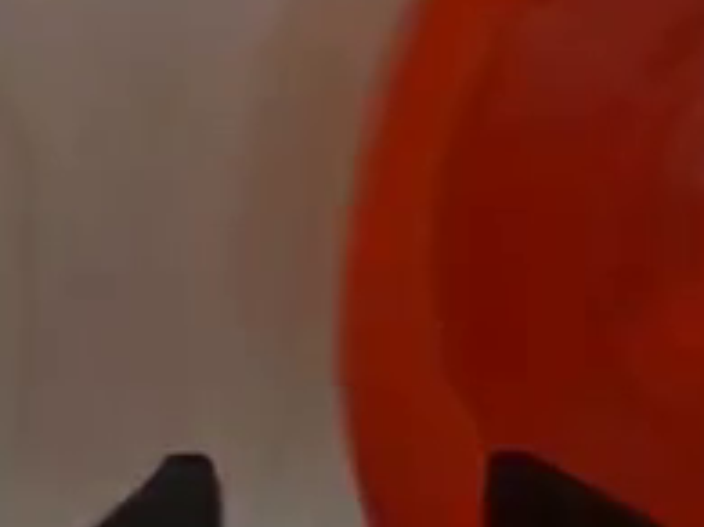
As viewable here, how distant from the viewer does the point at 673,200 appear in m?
0.129

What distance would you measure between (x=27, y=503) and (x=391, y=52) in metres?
0.068

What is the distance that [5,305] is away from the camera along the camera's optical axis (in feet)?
0.430

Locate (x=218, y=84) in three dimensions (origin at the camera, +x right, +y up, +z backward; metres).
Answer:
(-0.015, 0.020, -0.130)

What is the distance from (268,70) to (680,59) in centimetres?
4.4

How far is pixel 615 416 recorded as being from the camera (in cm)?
12.9

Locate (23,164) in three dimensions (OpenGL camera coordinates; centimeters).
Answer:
(-3.7, 1.1, -12.9)

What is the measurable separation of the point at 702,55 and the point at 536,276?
0.094ft

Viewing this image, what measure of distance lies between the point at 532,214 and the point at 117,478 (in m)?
0.057

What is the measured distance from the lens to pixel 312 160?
0.133 meters

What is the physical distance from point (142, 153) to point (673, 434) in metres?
0.066

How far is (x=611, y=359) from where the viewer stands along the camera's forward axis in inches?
5.09

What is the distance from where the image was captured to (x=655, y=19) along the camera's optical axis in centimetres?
12.4

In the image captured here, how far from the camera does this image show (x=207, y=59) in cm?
13.0

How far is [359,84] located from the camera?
133 millimetres

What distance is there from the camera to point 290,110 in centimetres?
13.2

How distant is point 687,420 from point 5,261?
7.8 cm

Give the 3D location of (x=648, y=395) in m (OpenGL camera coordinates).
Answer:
(0.032, -0.014, -0.130)
